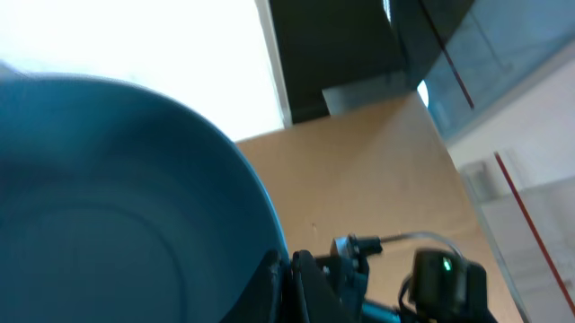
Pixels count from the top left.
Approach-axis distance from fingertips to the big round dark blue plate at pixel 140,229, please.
~4.1 centimeters.
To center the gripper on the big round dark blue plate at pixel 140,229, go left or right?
Left.
